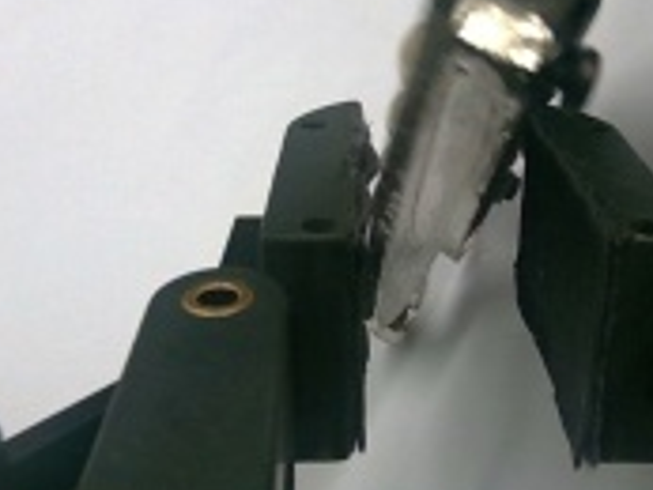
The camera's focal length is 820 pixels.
- Checking: how far is point (145, 212) from my camera right now (inches)? Tell me briefly.
- It's roughly 7.3 inches from the lens.
- Checking: how far is point (534, 457) from my camera right now (inches)? Tell me briefly.
- It's roughly 5.3 inches from the lens.
- Checking: how far is point (281, 318) from my camera right now (inches)? Tell me briefly.
- It's roughly 2.9 inches from the lens.
- Checking: how far is point (447, 382) from my camera right now (inches)? Tell me briefly.
- It's roughly 5.7 inches from the lens.
